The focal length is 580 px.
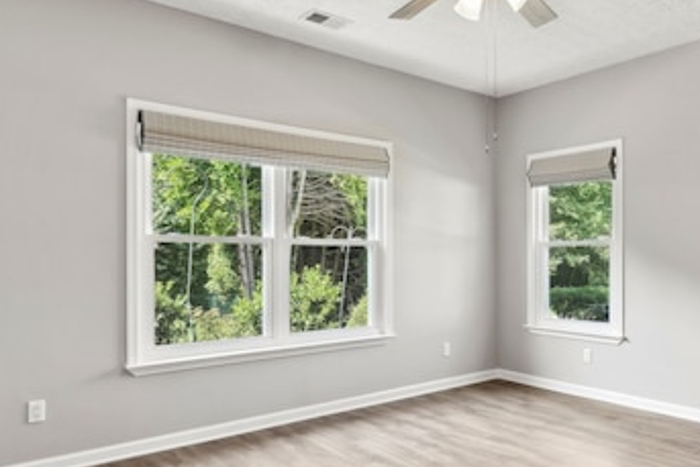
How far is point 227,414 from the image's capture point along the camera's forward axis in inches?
162

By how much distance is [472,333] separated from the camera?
17.5 ft

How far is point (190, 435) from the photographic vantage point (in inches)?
156

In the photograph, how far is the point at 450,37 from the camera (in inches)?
165

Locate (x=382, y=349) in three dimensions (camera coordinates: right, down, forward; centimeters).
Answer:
(30, 96, 480)

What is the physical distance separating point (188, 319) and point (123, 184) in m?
0.93

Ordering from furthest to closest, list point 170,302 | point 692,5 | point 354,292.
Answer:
point 354,292 → point 170,302 → point 692,5

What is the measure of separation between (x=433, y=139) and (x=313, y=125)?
1.18 metres

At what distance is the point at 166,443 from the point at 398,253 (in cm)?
218

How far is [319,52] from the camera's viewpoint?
15.1ft

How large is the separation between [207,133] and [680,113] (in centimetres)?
331

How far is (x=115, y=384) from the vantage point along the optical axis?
377 centimetres

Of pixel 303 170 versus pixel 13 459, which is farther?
pixel 303 170

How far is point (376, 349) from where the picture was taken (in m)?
4.77

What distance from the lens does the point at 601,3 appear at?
3431 millimetres

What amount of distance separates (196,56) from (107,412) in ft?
7.46

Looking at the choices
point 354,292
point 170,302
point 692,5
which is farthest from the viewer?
point 354,292

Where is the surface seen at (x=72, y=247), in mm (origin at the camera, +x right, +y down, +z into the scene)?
(-1510, 96, 3699)

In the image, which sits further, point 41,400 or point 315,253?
point 315,253

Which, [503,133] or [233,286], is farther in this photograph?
[503,133]

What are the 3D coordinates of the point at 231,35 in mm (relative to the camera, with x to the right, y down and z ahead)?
(-740, -1317, 4255)

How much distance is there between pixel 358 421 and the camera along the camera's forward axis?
14.0 feet

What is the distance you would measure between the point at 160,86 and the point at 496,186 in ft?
9.98
